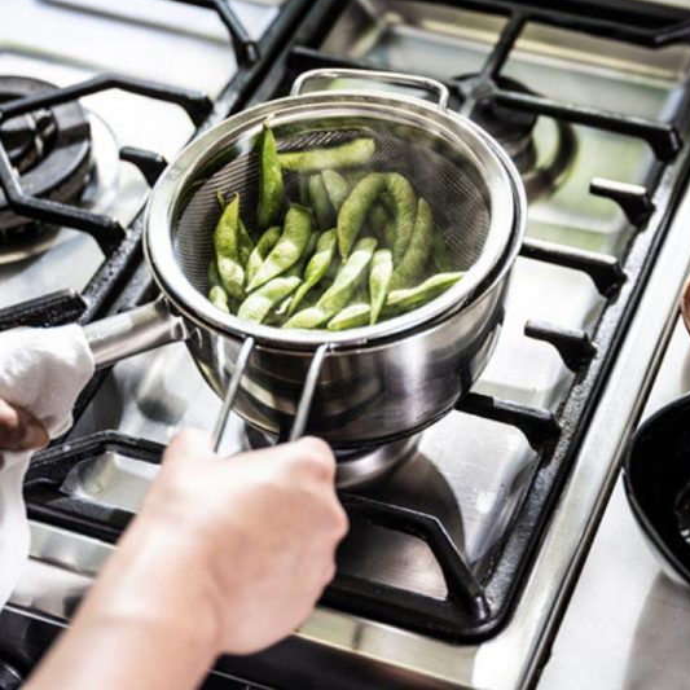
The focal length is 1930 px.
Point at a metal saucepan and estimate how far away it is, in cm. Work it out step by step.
Pixel: (361, 357)
Endpoints: (101, 365), (521, 187)
Span in pixels = √((521 − 101)² + (365 − 187)²) = 456 px
Physical span ≈ 22.6 cm
Distance = focal length × physical span ÷ span in pixels = 1930 × 22.6 ÷ 456 = 95.7 cm
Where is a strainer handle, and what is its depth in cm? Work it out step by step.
Pixel: (376, 77)
Endpoints: (299, 75), (447, 87)
Span in pixels = √((447 − 299)² + (87 − 75)²) = 148 px
Physical span ≈ 7.8 cm
Distance = focal length × physical span ÷ span in pixels = 1930 × 7.8 ÷ 148 = 101.7 cm
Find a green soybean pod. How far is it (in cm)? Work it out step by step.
Pixel: (269, 181)
Endpoints: (266, 124), (269, 225)
Span in pixels = √((269 − 266)² + (225 − 124)²) = 101 px
Physical span ≈ 5.4 cm
Distance = focal length × physical span ÷ span in pixels = 1930 × 5.4 ÷ 101 = 103.2 cm
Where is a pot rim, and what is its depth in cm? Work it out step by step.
Pixel: (325, 109)
Endpoints: (144, 233), (524, 194)
Span in pixels = √((524 − 144)² + (233 − 194)²) = 382 px
Physical span ≈ 19.3 cm
Distance = focal length × physical span ÷ span in pixels = 1930 × 19.3 ÷ 382 = 97.5 cm
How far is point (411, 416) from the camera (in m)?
0.962
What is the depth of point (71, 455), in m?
0.992
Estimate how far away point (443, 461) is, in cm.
102.4
